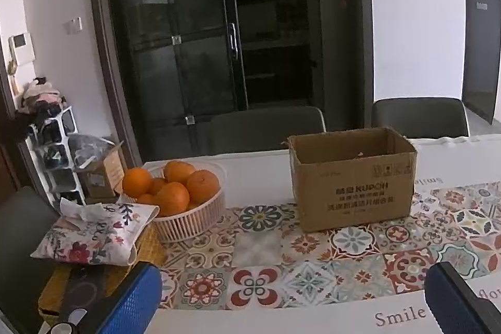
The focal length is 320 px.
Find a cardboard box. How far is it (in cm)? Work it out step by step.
Pixel: (349, 178)
Opposite edges: (292, 185), (415, 171)
Span in pixels = √((415 − 292)² + (185 − 171)²) = 124 px
Physical span ≈ 23.7 cm
Depth = focal length × physical span / span in pixels = 320 × 23.7 / 124 = 61.2 cm
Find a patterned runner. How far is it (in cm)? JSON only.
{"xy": [254, 260], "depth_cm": 57.1}
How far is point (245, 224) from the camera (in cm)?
67.0
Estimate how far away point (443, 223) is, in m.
0.609
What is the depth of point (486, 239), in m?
0.549
